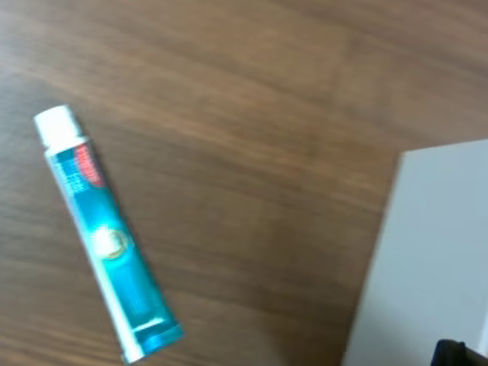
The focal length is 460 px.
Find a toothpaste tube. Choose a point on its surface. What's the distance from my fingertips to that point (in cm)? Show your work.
Where the fingertips would meet: at (206, 363), depth ≈ 9.5 cm
Toothpaste tube: at (148, 328), depth ≈ 25.7 cm
Forward = object depth - fingertip depth = 25.7 - 9.5 = 16.2 cm
Right of the fingertips ≈ -3.4 cm
Down from the fingertips ≈ 3.8 cm
Straight-line distance = √(forward² + right² + down²) = √(16.2² + (-3.4)² + 3.8²) = 17.0 cm
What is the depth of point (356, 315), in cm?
29.1
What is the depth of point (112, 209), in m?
0.244
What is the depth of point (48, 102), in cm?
25.2
